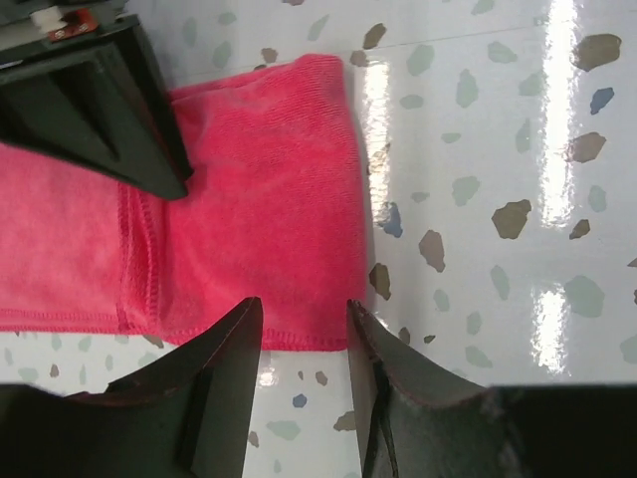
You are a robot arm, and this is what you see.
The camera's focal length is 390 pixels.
**Which is closest to the camera between the spot at pixel <481, 310> and the spot at pixel <117, 371>?**
The nearer one is the spot at pixel <481, 310>.

**Which is closest to the camera between the spot at pixel <333, 435> and the spot at pixel <560, 293>?**
The nearer one is the spot at pixel <560, 293>.

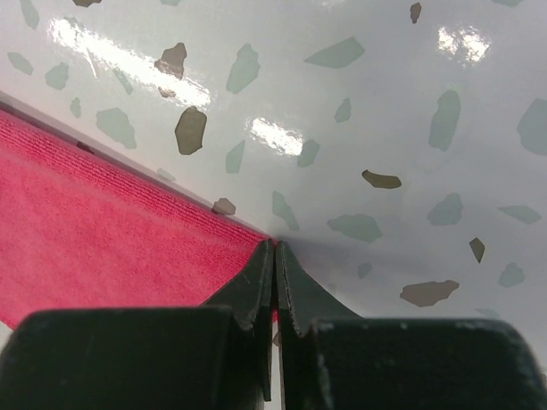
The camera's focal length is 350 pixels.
**Which is closest to the camera between the spot at pixel <338, 210> and the spot at pixel <145, 296>?**
The nearer one is the spot at pixel <338, 210>.

**Which is closest to the camera between the spot at pixel <324, 10> and the spot at pixel <62, 215>?**
The nearer one is the spot at pixel <324, 10>.

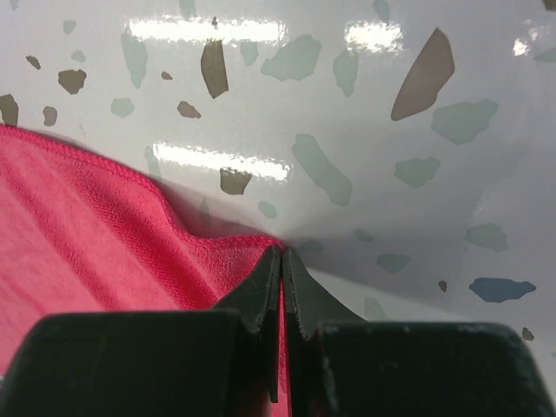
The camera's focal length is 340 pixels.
**Which is closest to the camera between the spot at pixel <308, 154> and the spot at pixel <510, 79>?**
The nearer one is the spot at pixel <510, 79>.

**Which is closest to the camera between the spot at pixel <389, 220> and the spot at pixel <155, 135>?**
The nearer one is the spot at pixel <389, 220>.

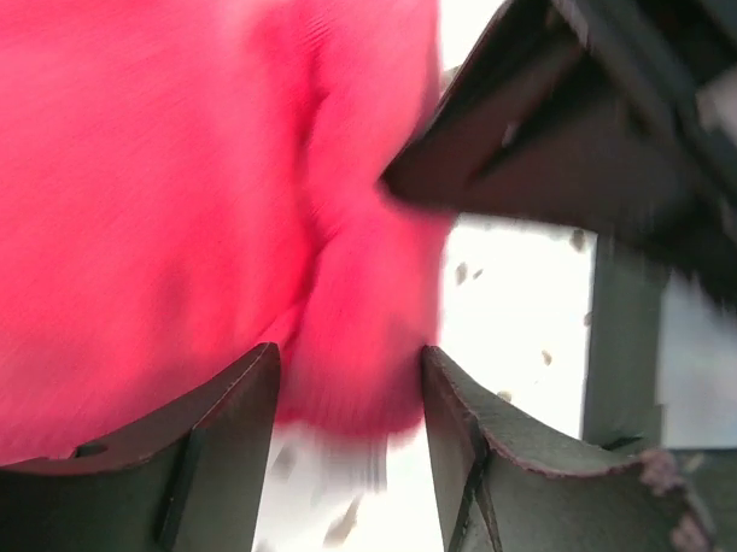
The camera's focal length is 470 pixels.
**Which is closest to the camera between the spot at pixel <518, 213> and the spot at pixel <162, 483>?**
The nearer one is the spot at pixel <162, 483>.

**Which is closest to the camera between the spot at pixel <506, 17> and the spot at pixel <430, 147>?**
The nearer one is the spot at pixel <506, 17>.

